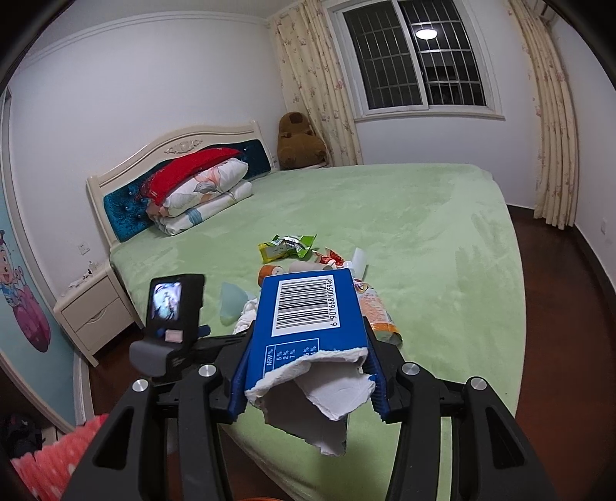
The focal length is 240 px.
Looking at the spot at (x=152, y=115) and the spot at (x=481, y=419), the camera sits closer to the spot at (x=481, y=419).
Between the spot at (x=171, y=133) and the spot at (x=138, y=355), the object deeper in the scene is the spot at (x=171, y=133).
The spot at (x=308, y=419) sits 4 inches from the camera.
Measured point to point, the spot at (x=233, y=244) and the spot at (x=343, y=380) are 30 inches apart.
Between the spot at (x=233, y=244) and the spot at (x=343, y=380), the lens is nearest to the spot at (x=343, y=380).
